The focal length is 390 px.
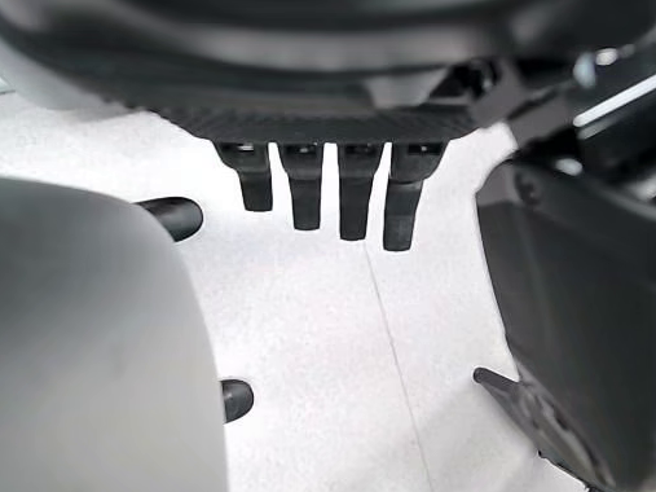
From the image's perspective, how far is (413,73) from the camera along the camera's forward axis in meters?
0.057

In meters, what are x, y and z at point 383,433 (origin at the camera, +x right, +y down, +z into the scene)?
(0.094, 0.308, 0.639)

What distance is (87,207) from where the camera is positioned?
166 millimetres

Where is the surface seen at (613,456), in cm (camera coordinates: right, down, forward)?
(5.2, 3.8, 7.0)

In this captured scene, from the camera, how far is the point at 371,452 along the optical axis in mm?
629

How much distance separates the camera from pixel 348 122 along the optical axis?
6.7 centimetres

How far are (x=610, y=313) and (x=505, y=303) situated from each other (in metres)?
0.020

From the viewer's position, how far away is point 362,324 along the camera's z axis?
0.642m

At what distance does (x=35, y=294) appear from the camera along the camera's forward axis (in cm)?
12.1

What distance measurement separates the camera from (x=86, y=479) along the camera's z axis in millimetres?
111

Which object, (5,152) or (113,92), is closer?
(113,92)

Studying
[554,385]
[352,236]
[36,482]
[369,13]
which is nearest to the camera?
[369,13]

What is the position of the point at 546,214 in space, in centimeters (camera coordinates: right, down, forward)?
(3.3, -0.5, 6.1)

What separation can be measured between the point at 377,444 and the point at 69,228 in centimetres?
61.4

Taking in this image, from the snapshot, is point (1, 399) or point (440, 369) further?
point (440, 369)

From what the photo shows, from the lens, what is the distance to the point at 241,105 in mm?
64

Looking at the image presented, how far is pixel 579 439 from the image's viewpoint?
76mm

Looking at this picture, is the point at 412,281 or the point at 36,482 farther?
the point at 412,281

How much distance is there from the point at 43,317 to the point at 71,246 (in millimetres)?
37

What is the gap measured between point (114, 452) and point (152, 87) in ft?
0.371

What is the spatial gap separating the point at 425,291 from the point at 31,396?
638mm

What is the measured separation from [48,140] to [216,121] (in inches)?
22.74

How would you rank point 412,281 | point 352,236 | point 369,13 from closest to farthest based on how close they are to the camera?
point 369,13, point 352,236, point 412,281
